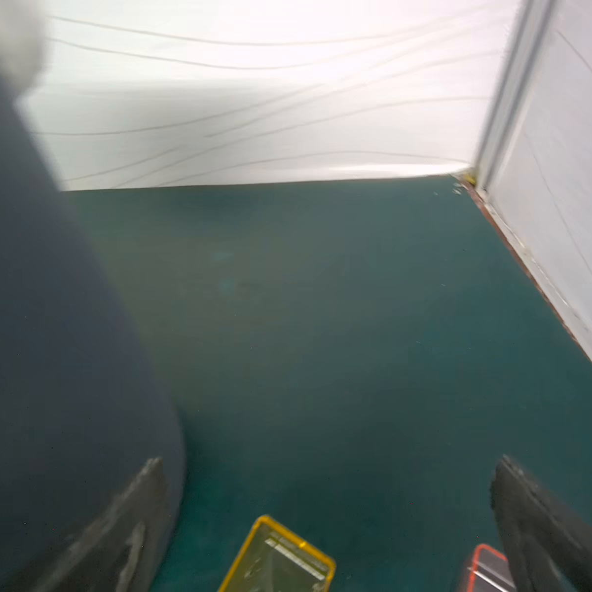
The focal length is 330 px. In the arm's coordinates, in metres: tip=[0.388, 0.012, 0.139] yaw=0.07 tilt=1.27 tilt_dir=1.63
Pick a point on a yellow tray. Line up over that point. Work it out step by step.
Yellow tray: pixel (280, 559)
Where the gripper would land: (323, 556)
Gap right in the picture ≈ -0.022 m
Gap up in the picture ≈ 0.000 m
Picture right, in the arm's axes = (cos(yaw), sin(yaw)) = (cos(0.07), sin(0.07)) = (0.998, 0.070)
Picture up, in the arm's axes = (-sin(yaw), cos(yaw)) = (-0.070, 0.998)
Move = gap right × picture right + gap up × picture up = -0.022 × (0.998, 0.070) + 0.000 × (-0.070, 0.998) = (-0.022, -0.002) m
Goal = tip + move = (0.388, 0.012) + (-0.022, -0.002) = (0.366, 0.010) m
Length of the move = √((-0.022)² + (-0.002)²) = 0.022 m
Lined up before the move (within 0.02 m)? 0.022 ≥ 0.02, so no
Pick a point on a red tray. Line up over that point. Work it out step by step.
Red tray: pixel (482, 563)
Where the gripper would land: (323, 556)
Gap right in the picture ≈ 0.085 m
Gap up in the picture ≈ 0.000 m
Picture right, in the arm's axes = (cos(yaw), sin(yaw)) = (cos(0.07), sin(0.07)) = (0.998, 0.070)
Picture up, in the arm's axes = (-sin(yaw), cos(yaw)) = (-0.070, 0.998)
Move = gap right × picture right + gap up × picture up = 0.085 × (0.998, 0.070) + 0.000 × (-0.070, 0.998) = (0.085, 0.006) m
Goal = tip + move = (0.388, 0.012) + (0.085, 0.006) = (0.473, 0.018) m
Length of the move = √(0.085² + 0.006²) = 0.085 m
Lined up before the move (within 0.02 m)? 0.085 ≥ 0.02, so no
